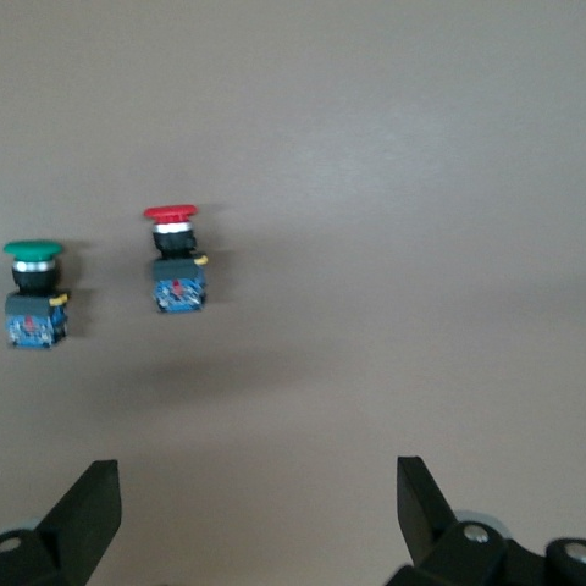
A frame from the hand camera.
Question: If only the left half of the picture were kept, would the green-capped button seen at (27, 250) be cropped out?
Answer: no

Question: If this photo were cropped to just its left half, would most of the red cap seen at (169, 214) survive the crop?
Answer: yes

Question: To tow the green-capped button seen at (27, 250) over to the red cap seen at (169, 214), which way should the robot drag it, right or left?
Answer: right

